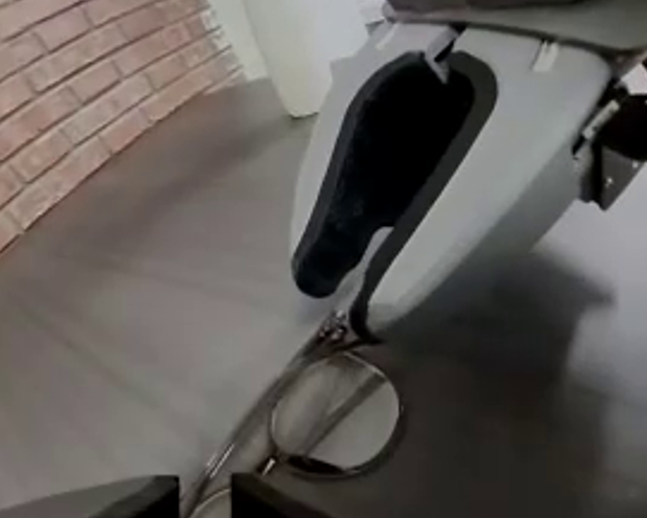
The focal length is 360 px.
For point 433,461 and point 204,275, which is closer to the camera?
point 433,461

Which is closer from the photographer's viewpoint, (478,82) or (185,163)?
(478,82)

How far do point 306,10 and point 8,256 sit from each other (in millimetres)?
557

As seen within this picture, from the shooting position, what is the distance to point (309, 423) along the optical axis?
0.152m

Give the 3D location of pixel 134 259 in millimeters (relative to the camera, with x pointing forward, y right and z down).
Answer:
(293, -168, -2)

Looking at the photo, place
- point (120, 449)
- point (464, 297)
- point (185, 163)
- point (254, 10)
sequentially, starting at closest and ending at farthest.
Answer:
point (464, 297) → point (120, 449) → point (254, 10) → point (185, 163)

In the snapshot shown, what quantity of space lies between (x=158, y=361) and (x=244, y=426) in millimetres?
75

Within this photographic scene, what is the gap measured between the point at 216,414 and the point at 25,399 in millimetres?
162

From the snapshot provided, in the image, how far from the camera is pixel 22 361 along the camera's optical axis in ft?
0.719

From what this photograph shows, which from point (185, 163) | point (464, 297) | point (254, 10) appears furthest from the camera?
point (185, 163)

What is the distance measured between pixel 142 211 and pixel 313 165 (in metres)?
0.302

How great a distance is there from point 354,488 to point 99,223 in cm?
41.9

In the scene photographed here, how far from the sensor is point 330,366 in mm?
171

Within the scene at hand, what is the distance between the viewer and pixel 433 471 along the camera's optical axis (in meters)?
0.126

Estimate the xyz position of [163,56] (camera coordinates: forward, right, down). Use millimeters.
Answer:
(730, -341, -487)

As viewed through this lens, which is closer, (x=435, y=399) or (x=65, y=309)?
(x=435, y=399)

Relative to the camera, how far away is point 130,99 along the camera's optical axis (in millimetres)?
665

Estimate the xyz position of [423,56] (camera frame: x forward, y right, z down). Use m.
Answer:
(0.146, 0.045, -0.083)

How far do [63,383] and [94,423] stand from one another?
0.056 meters

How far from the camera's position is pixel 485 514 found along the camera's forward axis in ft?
0.362

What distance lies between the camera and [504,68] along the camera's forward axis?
12.8cm

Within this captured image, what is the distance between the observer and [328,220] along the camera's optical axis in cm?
14.1

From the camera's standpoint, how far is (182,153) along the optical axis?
48.9 cm
